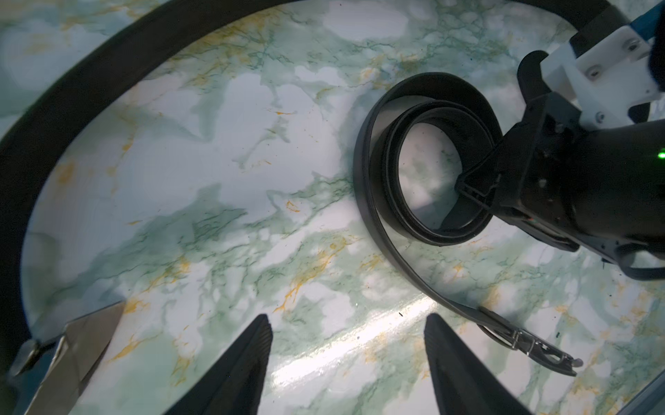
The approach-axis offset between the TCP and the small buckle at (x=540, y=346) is 65 millimeters.
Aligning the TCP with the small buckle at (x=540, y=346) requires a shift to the right.
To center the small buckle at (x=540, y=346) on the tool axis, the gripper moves 175 millimeters to the right and 118 millimeters down.
